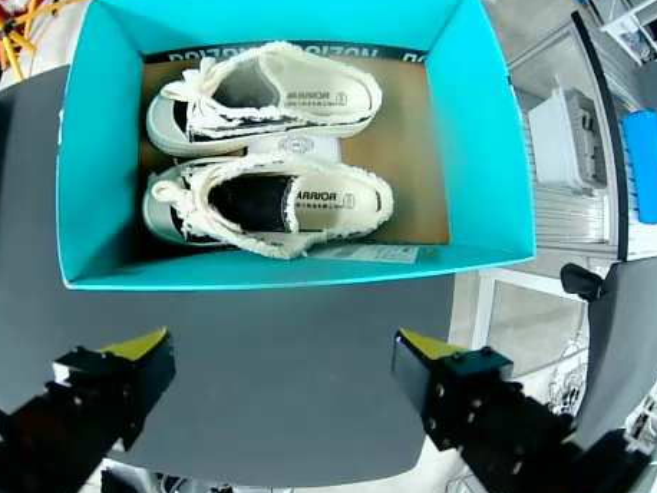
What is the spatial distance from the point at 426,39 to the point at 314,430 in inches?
21.16

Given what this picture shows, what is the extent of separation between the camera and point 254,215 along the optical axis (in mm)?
272

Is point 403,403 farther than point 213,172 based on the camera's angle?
Yes

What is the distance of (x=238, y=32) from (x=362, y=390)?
1.553 feet

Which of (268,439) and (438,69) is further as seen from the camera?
(268,439)

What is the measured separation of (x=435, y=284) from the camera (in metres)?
0.375

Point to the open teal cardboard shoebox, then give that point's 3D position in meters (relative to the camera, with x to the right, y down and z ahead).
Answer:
(478,105), at (0.163, -0.143, 0.264)

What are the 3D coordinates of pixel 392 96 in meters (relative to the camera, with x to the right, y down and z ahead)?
(0.086, -0.188, 0.345)

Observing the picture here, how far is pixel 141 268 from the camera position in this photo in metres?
0.229

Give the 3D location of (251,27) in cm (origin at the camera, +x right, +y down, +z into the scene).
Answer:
(-7.8, -24.6, 26.5)

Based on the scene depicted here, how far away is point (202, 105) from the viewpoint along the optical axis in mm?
239

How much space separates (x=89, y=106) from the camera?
0.190 meters

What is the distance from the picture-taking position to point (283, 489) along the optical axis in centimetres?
37.5

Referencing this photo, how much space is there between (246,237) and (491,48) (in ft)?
0.977

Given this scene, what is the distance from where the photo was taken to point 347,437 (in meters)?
0.377

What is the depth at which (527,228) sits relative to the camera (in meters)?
0.229

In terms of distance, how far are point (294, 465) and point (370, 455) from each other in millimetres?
117

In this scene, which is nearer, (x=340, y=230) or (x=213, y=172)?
(x=213, y=172)
